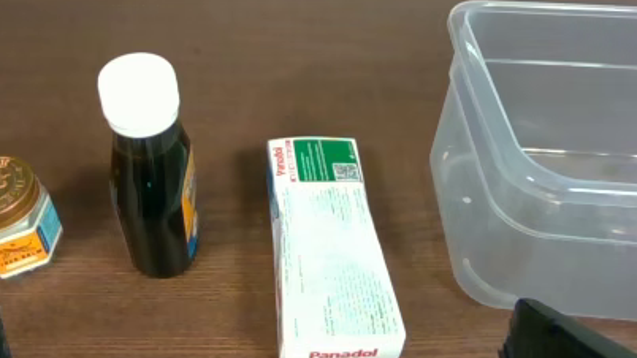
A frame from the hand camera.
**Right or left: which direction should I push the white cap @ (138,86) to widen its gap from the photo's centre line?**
left

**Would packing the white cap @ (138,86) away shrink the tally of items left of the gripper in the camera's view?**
yes

